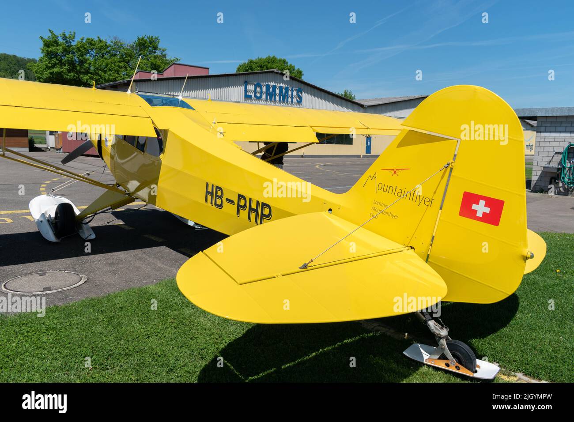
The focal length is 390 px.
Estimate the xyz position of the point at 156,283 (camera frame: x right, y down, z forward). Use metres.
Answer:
(-2.15, 1.19, 6.39)

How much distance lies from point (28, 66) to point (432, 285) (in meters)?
56.6

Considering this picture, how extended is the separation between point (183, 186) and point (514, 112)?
507cm

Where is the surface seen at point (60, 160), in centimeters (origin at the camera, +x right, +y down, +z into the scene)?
(-1500, -337, 2569)

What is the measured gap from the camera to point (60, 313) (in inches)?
201

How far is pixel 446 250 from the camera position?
3650 mm

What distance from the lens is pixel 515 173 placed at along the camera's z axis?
10.6ft

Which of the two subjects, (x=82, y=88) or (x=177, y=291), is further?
(x=82, y=88)

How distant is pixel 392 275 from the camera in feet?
10.8

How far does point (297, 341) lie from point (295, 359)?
0.38 meters

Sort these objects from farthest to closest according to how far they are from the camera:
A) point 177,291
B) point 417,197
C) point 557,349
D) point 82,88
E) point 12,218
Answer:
point 12,218 > point 82,88 > point 177,291 > point 557,349 > point 417,197

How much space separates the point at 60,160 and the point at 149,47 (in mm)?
61644

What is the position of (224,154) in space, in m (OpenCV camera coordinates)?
(-0.95, -0.86, 5.92)

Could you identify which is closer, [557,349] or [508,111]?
[508,111]

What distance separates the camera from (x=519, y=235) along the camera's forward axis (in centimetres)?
328

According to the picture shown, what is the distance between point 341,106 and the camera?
4131 cm

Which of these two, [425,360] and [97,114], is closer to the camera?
[425,360]

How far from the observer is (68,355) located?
422cm

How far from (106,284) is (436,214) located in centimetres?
519

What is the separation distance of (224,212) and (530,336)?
452cm

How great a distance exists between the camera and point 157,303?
5543mm

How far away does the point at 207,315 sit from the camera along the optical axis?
5.29 meters

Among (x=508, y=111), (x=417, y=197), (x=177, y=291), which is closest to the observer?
(x=508, y=111)
